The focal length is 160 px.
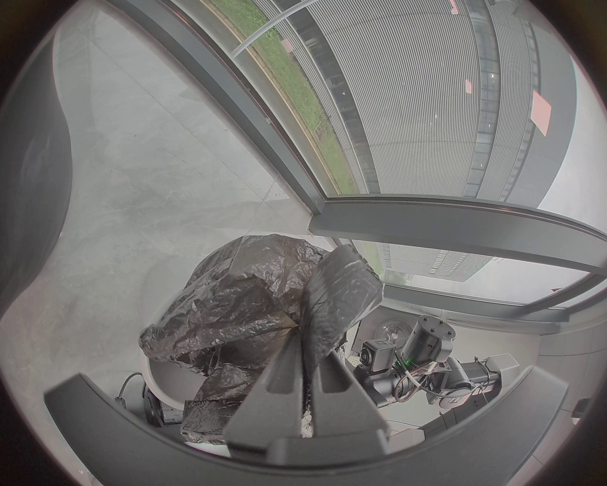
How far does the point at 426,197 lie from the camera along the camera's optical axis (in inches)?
19.25

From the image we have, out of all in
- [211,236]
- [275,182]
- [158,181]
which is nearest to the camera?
[158,181]

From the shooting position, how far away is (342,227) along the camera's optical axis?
62.5 cm

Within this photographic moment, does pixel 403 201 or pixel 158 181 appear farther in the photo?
pixel 403 201

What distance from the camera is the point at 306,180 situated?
589 millimetres

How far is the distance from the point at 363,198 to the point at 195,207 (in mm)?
574

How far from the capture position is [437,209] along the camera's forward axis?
460 mm

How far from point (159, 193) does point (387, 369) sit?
50.2cm

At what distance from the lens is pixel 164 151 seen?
0.839ft

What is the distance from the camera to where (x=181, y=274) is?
32.4cm

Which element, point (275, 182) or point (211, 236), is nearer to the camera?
point (211, 236)

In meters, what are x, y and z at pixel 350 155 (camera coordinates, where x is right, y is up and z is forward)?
(0.150, 0.287, 0.486)

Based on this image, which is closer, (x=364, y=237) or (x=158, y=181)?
(x=158, y=181)

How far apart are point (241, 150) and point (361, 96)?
34.4cm

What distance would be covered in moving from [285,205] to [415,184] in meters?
0.46

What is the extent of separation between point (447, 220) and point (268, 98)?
66.6 cm

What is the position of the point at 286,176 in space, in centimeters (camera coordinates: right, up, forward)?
(-6.0, 23.0, 53.9)

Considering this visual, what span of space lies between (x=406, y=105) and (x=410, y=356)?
497 millimetres

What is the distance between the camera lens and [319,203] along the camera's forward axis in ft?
2.23

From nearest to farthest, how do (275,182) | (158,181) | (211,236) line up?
1. (158,181)
2. (211,236)
3. (275,182)

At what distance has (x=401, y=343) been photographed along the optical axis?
1684 mm

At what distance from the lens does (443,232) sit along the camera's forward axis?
0.43 m

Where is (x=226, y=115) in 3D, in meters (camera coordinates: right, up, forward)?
(-0.210, 0.344, 0.346)
